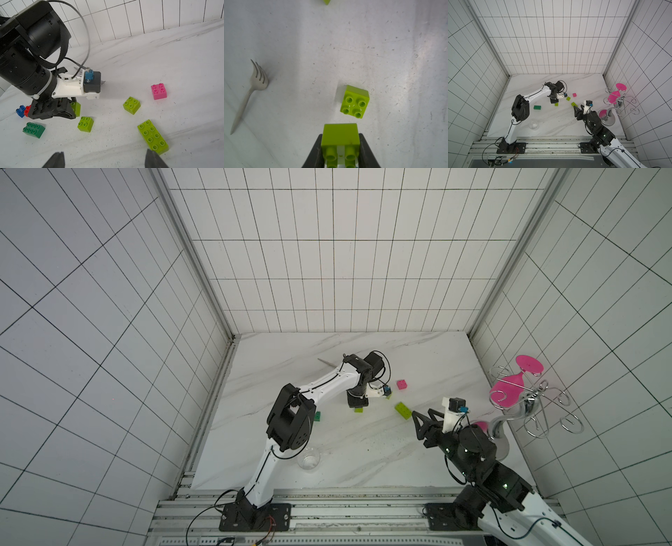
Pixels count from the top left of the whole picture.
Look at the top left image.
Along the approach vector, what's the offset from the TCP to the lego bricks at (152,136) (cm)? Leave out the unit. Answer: 14.2
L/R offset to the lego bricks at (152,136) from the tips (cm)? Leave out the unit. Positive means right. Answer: 9.9
